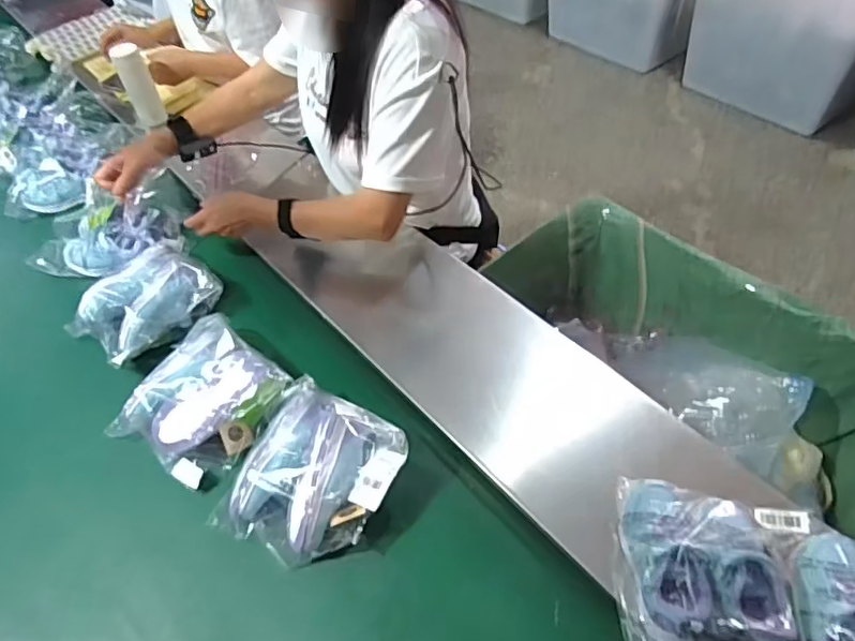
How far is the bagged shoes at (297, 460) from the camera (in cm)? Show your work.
Opposite edges: (368, 410), (278, 561)
Real size: about 22.5 cm
Size in the image = sqrt((368 - 278)^2 + (561 - 410)^2) = 176 px
Focal length: about 600 px
Depth = focal length * real size / size in the image = 600 * 22.5 / 176 = 76.7 cm
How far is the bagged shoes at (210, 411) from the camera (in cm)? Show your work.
Opposite edges: (218, 312), (111, 437)
Real size: about 23.7 cm
Size in the image = sqrt((218 - 111)^2 + (437 - 312)^2) = 165 px
Depth = focal length * real size / size in the image = 600 * 23.7 / 165 = 86.2 cm
